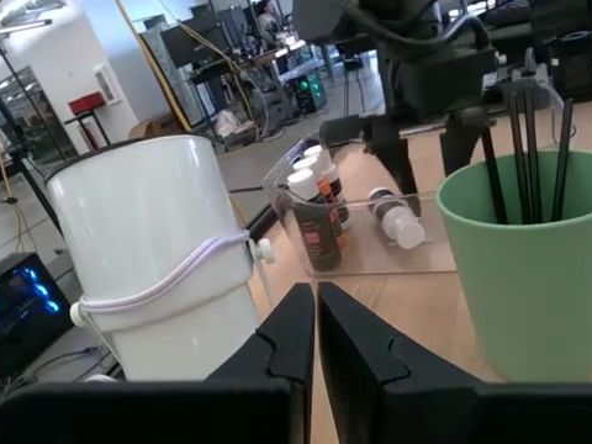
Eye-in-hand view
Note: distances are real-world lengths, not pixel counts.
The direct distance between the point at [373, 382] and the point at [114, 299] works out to 7 inches.
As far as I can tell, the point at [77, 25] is 177 inches from the camera.
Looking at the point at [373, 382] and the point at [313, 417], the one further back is the point at [313, 417].
